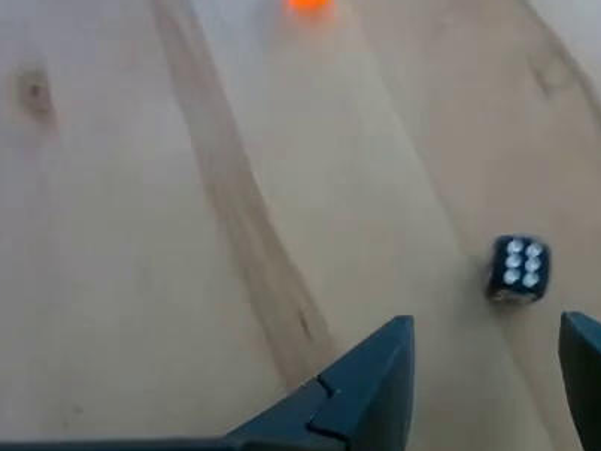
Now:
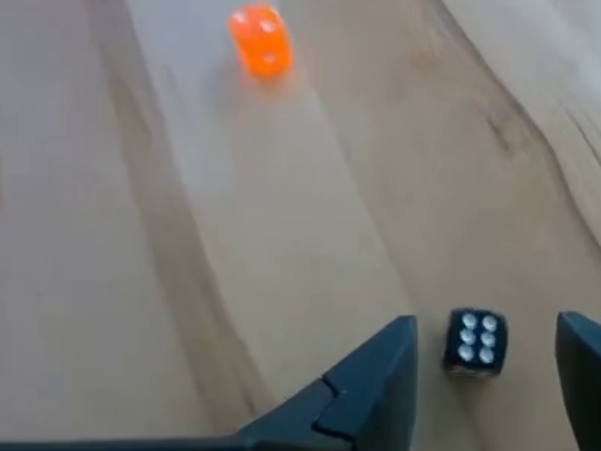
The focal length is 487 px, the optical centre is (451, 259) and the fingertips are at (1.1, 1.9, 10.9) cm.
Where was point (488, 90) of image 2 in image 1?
[531, 31]
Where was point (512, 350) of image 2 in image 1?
[553, 279]
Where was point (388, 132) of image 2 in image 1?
[431, 69]
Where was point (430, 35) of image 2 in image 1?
out of view
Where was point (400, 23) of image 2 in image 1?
out of view
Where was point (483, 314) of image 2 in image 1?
[529, 241]
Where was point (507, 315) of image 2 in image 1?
[550, 245]
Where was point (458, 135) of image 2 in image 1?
[500, 75]
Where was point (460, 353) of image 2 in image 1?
[505, 277]
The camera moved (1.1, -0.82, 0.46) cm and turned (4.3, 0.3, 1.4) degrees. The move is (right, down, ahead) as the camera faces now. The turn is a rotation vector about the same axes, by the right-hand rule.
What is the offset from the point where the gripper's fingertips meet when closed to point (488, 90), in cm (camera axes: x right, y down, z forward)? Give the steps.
In image 1: (531, 31)
Lens distortion: small
Corrected for the turn = (531, 31) rotated by (-4.3, -0.3, -1.4) degrees = (521, 73)
Parallax in x = 521 - 488 = 33 px
Pixels from centre = 521 - 451 = 70 px
Depth = (focal length * move right - pixels from centre * move ahead) / parallax = (487 * 1.1 - 70 * 0.46) / 33 = (535.7 - 32.2) / 33 = 503.5 / 33 = 15.3 cm
Right of the camera = (x - centre x) * depth / focal length = (488 - 451) * 15.3 / 487 = 1.2 cm
Down from the camera = (y - centre y) * depth / focal length = (90 - 259) * 15.3 / 487 = -5.3 cm
From the fingertips = (right, down, depth) - fingertips = (1.2, -5.3, 15.3) - (1.1, 1.9, 10.9) = (0.1, -7.2, 4.4) cm
Would the fingertips close on that exact spot? no
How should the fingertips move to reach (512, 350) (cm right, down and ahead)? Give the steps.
In image 1: (553, 279)
Lens distortion: small
Corrected for the turn = (553, 279) rotated by (-4.3, -0.3, -1.4) degrees = (552, 313)
Parallax in x = 552 - 512 = 40 px
Pixels from centre = 552 - 451 = 101 px
Depth = (focal length * move right - pixels from centre * move ahead) / parallax = (487 * 1.1 - 101 * 0.46) / 40 = (535.7 - 46.46) / 40 = 489.24 / 40 = 12.2 cm
Right of the camera = (x - centre x) * depth / focal length = (512 - 451) * 12.2 / 487 = 1.5 cm
Down from the camera = (y - centre y) * depth / focal length = (350 - 259) * 12.2 / 487 = 2.3 cm
From the fingertips = (right, down, depth) - fingertips = (1.5, 2.3, 12.2) - (1.1, 1.9, 10.9) = (0.4, 0.4, 1.3) cm
Would the fingertips close on that exact spot? maybe
